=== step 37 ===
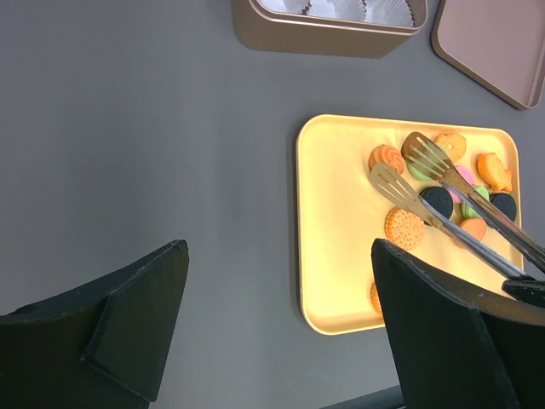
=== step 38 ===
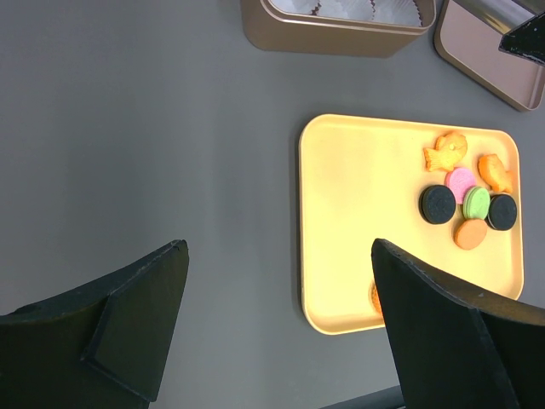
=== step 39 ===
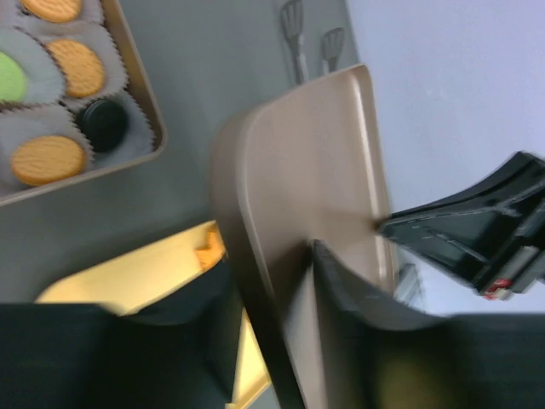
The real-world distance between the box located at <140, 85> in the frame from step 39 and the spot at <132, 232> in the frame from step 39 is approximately 13.5 cm.
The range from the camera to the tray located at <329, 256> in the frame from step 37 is 34.0 cm.
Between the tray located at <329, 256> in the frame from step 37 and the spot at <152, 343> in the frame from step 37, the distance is 25.0 cm.
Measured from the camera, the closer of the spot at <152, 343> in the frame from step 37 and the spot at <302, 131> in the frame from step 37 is the spot at <152, 343> in the frame from step 37.
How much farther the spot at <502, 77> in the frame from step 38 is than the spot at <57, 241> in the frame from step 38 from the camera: 17.6 cm.
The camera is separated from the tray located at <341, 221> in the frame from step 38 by 34.7 cm.
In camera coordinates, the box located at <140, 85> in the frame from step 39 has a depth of 29.0 cm.
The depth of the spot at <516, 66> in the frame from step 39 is 58.5 cm.
